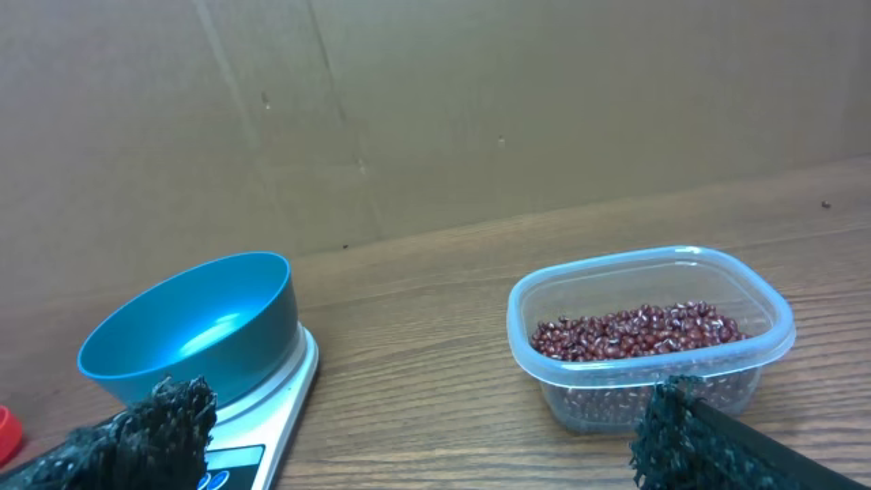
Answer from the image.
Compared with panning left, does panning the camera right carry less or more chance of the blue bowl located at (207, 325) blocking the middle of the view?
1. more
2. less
2
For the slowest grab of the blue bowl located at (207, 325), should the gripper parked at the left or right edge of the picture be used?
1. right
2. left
1
